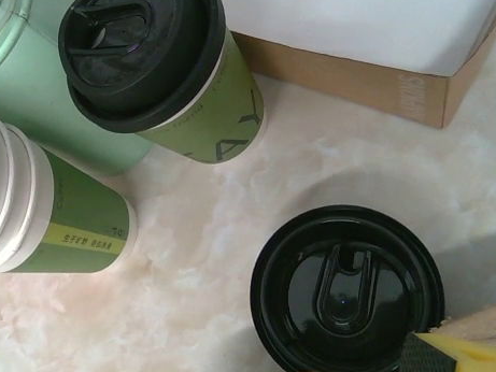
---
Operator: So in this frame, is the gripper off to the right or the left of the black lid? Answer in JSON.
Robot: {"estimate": "left"}
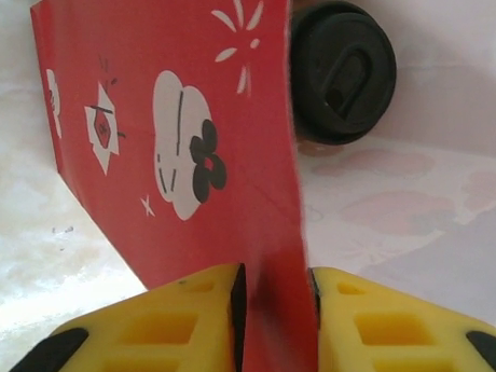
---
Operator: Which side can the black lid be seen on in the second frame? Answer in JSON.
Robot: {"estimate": "right"}
